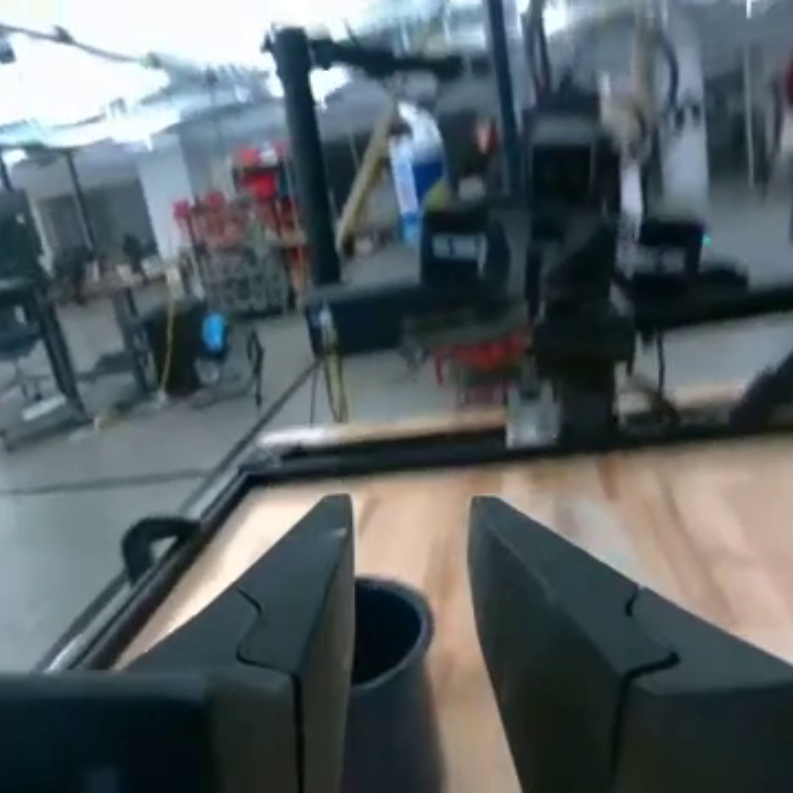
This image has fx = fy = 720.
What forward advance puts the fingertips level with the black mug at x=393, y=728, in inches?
5.9 in along the approach axis.
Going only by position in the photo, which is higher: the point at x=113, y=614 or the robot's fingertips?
In the photo, the robot's fingertips appear higher than the point at x=113, y=614.
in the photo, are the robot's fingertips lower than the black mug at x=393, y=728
No.
